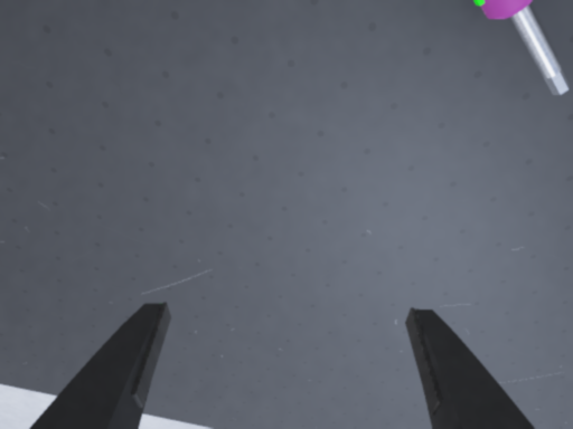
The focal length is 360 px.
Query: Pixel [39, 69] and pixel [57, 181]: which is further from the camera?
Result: Pixel [57, 181].
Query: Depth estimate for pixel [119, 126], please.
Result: About 0.180 m.
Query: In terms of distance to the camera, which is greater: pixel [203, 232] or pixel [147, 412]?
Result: Pixel [147, 412].
